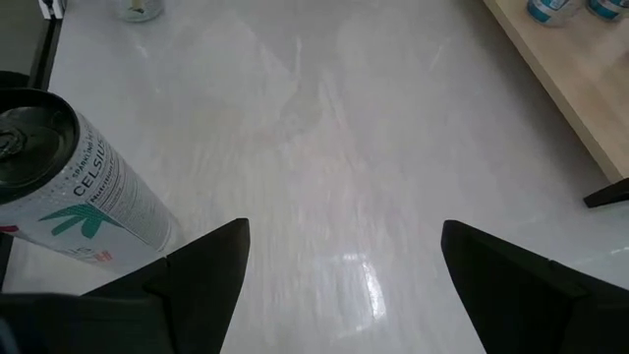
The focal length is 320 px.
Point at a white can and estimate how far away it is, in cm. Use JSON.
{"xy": [80, 206], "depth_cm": 13.6}
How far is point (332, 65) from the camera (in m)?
0.383
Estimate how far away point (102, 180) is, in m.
0.143
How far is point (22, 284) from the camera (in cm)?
24.6
